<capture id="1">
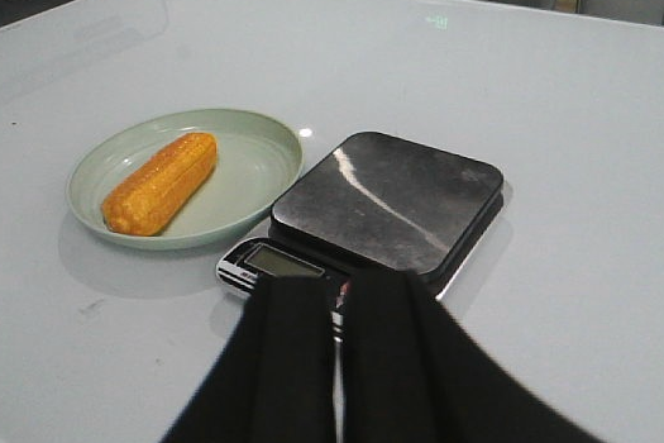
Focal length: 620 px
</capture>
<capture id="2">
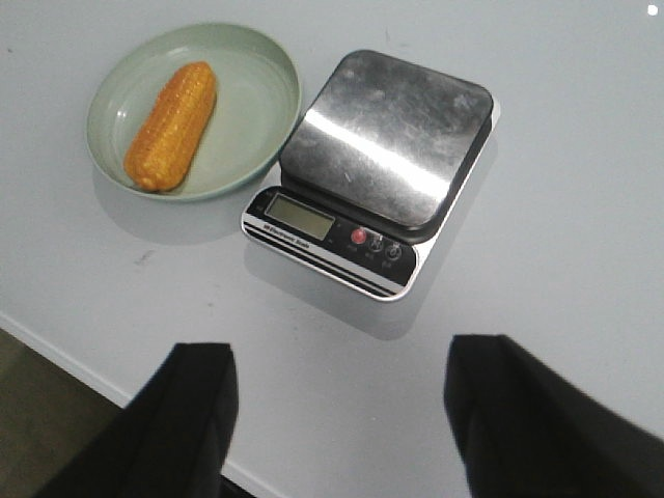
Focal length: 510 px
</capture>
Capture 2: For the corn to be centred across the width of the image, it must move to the right.
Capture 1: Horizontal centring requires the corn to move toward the right.
